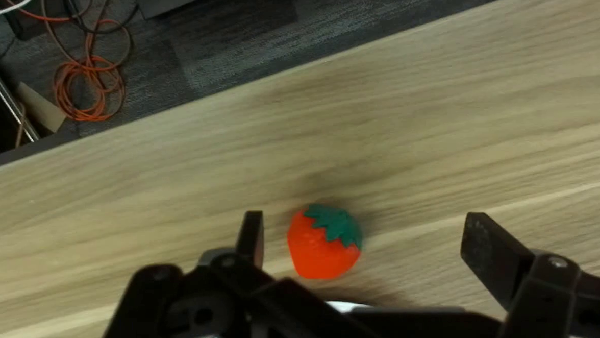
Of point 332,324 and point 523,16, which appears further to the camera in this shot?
point 523,16

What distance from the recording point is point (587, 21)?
8.44 inches

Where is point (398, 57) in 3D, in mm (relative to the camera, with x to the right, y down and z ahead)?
(57, -65, 220)

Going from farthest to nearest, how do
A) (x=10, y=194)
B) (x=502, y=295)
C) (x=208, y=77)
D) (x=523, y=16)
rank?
(x=208, y=77) > (x=10, y=194) > (x=523, y=16) > (x=502, y=295)

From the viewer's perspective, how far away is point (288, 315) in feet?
0.28

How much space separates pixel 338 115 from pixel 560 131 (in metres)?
0.14

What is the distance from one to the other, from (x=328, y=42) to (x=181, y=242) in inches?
43.27

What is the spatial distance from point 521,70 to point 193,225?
227 mm

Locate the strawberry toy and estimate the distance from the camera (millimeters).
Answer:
(320,247), 214 millimeters

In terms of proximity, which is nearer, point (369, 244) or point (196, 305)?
point (196, 305)

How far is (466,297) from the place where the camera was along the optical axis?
273 mm

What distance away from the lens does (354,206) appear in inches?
9.87

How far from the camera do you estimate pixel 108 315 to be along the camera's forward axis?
0.28 meters

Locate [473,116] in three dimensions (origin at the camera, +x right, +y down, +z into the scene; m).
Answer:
(0.106, -0.032, 0.231)

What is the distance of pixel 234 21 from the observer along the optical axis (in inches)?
47.96

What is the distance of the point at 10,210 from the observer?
0.25m

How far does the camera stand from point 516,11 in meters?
0.21

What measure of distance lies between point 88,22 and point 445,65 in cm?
130.8
